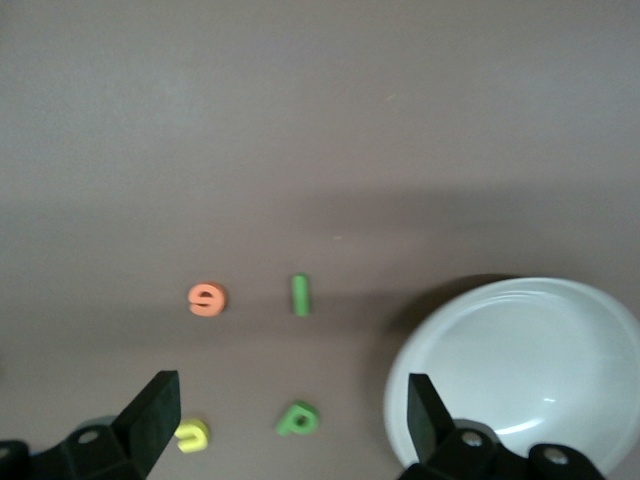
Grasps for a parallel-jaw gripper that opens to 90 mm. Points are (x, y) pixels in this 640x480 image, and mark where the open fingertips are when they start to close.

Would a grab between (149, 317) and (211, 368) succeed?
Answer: No

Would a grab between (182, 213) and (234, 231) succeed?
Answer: No

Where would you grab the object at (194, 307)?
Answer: [[183, 278], [235, 315]]

